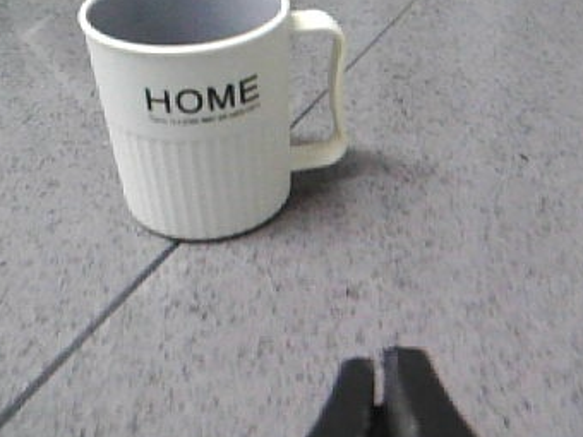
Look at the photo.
Q: Can you tell how far the spot at pixel (429, 165) is from the camera?
A: 42.0 centimetres
Q: How far is the spot at pixel (33, 57) from where the picture was taken?
A: 53.4 centimetres
Q: From this vantage point, how far off is the spot at pixel (216, 141)?
A: 34.5 centimetres
Q: Estimate how far from the lens the spot at pixel (105, 422) is.
A: 30.5 centimetres
Q: Need the closer of the spot at pixel (307, 225) and the spot at pixel (276, 405) to the camera.
A: the spot at pixel (276, 405)
Q: Report the depth value at the spot at pixel (215, 83).
A: 32.7 centimetres
Q: If you stretched a string from the spot at pixel (215, 83) straight to the spot at pixel (276, 405), how long would it be?
A: 12.3 centimetres
